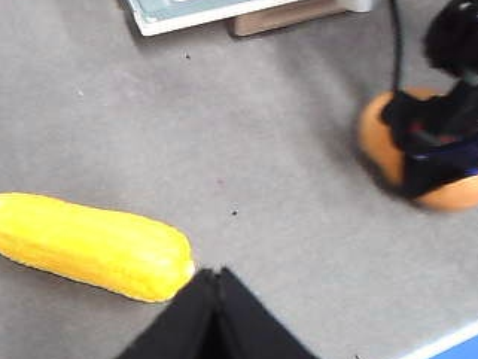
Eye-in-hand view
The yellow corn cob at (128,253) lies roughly 249 mm from the fingertips.
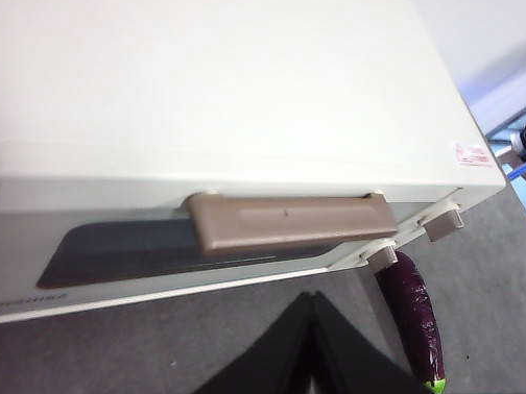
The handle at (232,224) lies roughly 95 mm from the fingertips.
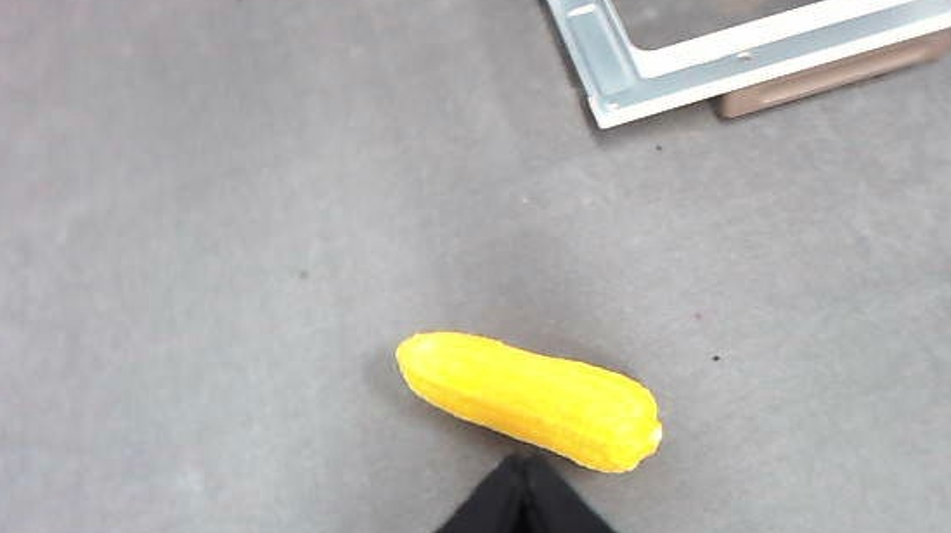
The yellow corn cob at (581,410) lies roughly 224 mm from the fingertips.
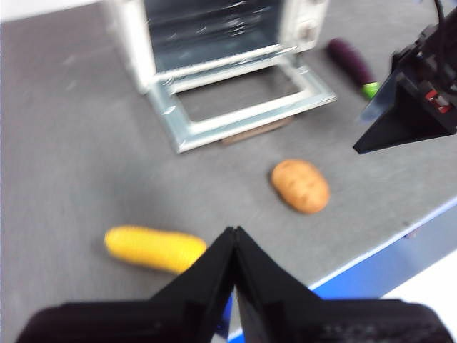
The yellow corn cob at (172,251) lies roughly 288 mm from the fingertips.
